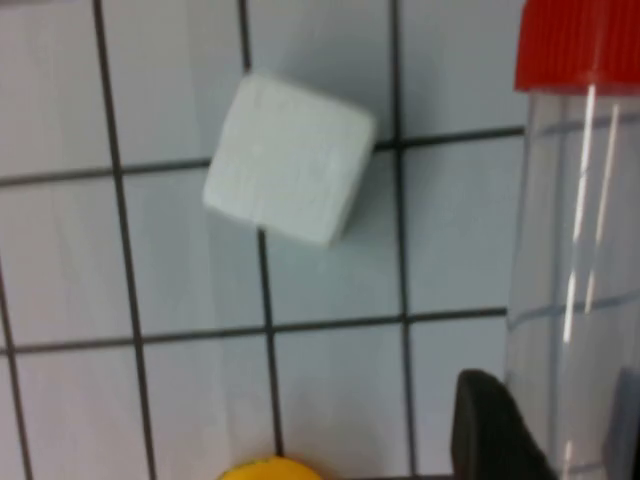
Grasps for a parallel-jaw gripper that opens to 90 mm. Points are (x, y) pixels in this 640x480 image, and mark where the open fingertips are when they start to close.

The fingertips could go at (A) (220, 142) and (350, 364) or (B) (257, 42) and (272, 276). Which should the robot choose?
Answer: B

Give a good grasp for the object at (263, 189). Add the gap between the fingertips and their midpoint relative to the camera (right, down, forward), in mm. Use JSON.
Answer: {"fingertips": [[191, 122], [393, 200]], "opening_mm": 65, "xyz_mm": [-6, -25, 180]}

